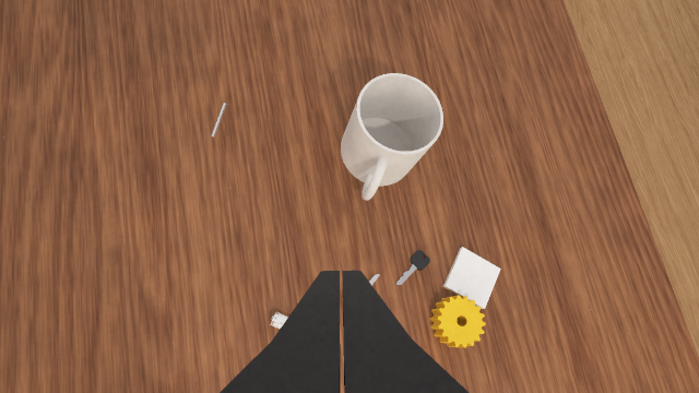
Q1. Tell me if the key located at [415, 264] is beyond 31 centimeters from the camera. Answer in JSON.
A1. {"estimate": true}

Q2. Camera distance of the tile located at [472, 277]? [cm] Answer in JSON.
A2. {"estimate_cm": 50.8}

Q3. What's the camera's distance to the gear located at [464, 324]? [cm] Answer in JSON.
A3. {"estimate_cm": 47.6}

